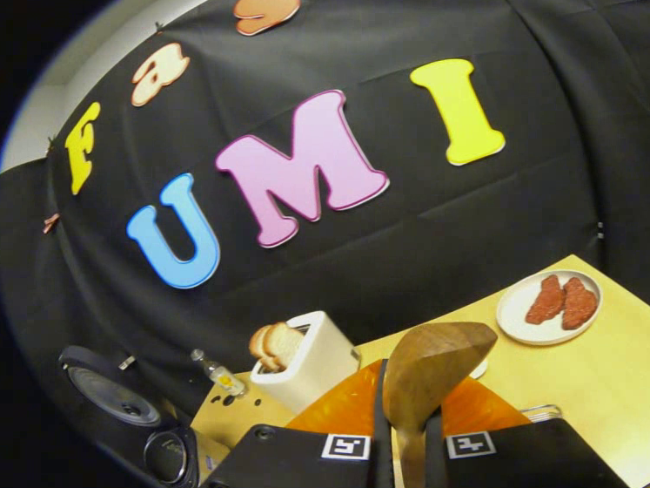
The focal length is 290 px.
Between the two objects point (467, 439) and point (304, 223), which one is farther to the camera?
point (304, 223)

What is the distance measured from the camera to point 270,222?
0.713 metres

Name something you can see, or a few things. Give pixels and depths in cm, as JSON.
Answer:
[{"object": "brown wooden spoon", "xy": [426, 376], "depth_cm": 7.6}]

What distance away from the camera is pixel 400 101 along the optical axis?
59.8 cm

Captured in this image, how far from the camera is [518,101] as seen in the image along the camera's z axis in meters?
0.535

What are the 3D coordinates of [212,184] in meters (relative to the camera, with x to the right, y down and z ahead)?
(-0.321, -0.177, 0.715)

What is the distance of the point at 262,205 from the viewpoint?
27.70 inches

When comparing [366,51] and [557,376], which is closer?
[557,376]

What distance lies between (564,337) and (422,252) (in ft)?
1.411

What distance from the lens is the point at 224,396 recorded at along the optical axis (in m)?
0.741

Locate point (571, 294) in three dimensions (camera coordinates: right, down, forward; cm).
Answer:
(44.4, 11.5, 35.9)

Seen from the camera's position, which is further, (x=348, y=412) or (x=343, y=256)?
(x=343, y=256)

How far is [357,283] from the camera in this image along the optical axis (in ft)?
2.366

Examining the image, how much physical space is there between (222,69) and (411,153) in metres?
0.634

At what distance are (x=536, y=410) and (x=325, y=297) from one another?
58.4cm

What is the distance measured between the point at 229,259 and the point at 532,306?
75.5 cm

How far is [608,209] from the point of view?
1.670 feet

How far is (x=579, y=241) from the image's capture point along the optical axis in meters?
0.607
